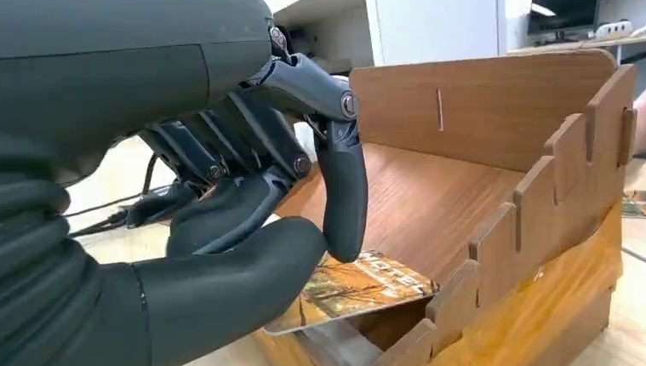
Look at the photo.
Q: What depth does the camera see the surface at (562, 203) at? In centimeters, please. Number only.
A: 12.8
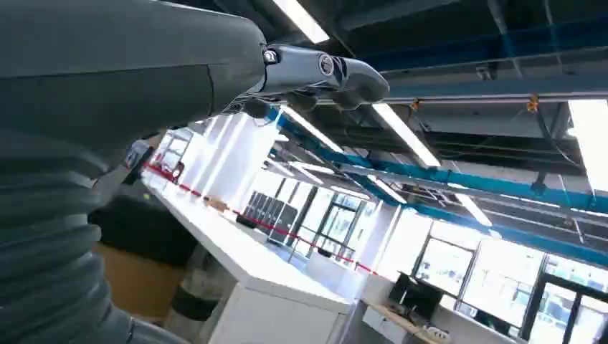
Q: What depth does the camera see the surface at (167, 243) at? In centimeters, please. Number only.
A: 66.7
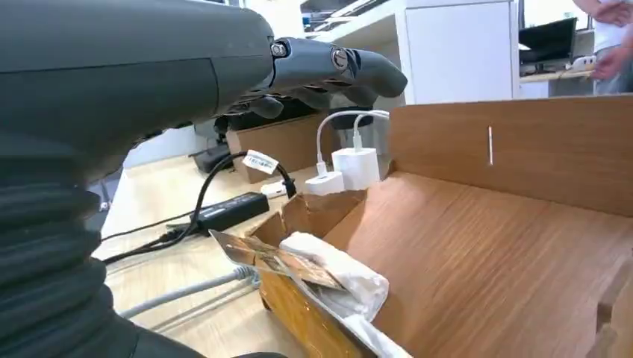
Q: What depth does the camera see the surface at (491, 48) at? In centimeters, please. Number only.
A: 39.2
